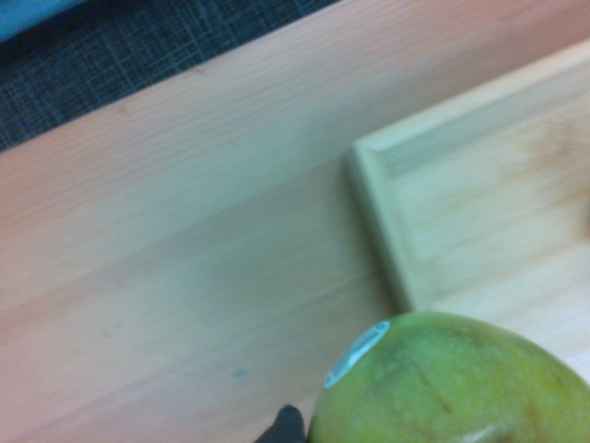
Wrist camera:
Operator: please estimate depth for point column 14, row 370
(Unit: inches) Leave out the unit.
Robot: 10.0
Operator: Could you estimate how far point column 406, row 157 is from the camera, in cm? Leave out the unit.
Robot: 26.3
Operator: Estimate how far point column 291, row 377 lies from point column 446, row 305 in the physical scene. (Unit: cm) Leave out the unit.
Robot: 8.0
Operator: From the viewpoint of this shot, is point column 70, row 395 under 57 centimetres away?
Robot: Yes.
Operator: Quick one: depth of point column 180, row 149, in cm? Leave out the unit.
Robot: 25.8
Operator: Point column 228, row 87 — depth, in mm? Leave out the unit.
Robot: 260
